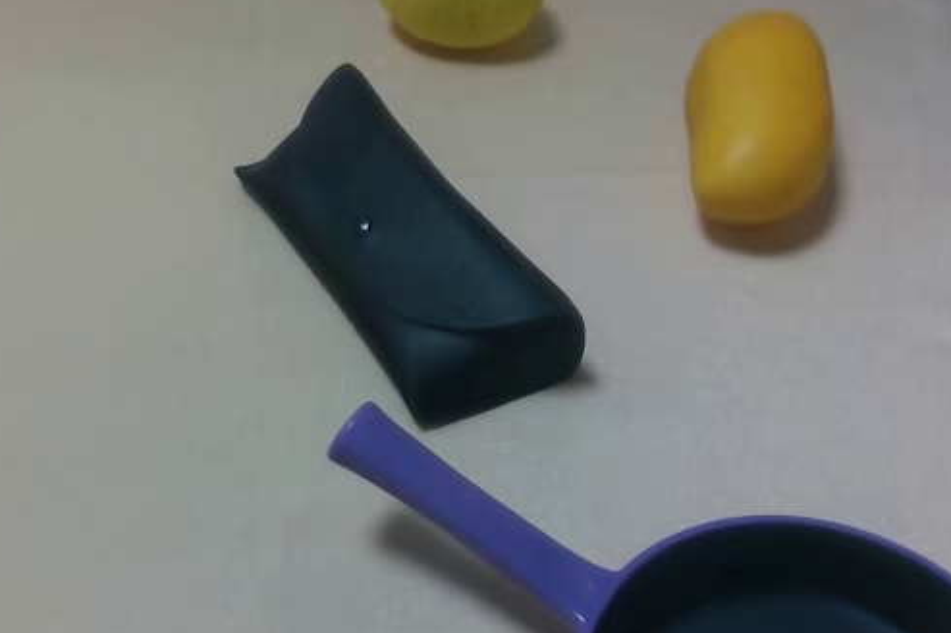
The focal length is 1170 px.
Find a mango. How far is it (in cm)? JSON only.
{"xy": [759, 110], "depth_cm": 48.3}
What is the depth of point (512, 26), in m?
0.57
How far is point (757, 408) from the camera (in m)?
0.45
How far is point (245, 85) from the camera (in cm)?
56.1
